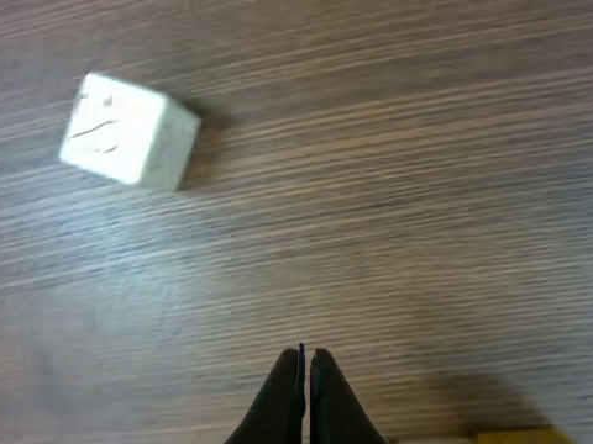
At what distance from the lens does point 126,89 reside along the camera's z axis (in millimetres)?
128

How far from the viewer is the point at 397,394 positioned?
14.6cm

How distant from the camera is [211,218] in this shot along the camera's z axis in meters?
0.156

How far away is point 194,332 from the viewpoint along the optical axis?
156 millimetres

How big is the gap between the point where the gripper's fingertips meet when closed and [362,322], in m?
0.058

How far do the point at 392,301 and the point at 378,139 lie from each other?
0.060m

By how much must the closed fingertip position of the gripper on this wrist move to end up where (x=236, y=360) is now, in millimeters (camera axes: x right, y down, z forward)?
(-25, 19, 59)

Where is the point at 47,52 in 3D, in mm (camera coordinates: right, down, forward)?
(-102, -70, 166)

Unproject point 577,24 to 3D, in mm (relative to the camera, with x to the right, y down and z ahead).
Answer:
(100, -71, 139)

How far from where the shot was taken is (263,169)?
0.153 metres

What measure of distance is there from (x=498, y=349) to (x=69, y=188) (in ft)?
0.578

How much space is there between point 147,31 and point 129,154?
63 mm

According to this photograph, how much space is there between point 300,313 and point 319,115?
0.075m

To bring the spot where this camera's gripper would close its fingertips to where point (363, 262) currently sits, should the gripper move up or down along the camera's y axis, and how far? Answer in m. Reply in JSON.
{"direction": "up", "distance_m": 0.020}

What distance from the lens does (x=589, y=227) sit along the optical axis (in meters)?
0.138

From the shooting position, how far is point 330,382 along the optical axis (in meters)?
0.073

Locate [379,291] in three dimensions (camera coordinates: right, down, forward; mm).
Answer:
(31, 26, 147)

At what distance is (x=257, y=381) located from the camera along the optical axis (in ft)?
0.502

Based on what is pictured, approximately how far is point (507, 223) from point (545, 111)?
0.042 m

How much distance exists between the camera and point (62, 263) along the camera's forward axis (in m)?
0.164

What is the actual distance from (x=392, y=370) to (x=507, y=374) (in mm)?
41

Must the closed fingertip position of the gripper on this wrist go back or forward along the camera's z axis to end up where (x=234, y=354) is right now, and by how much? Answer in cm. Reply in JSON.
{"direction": "forward", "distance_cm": 5.9}
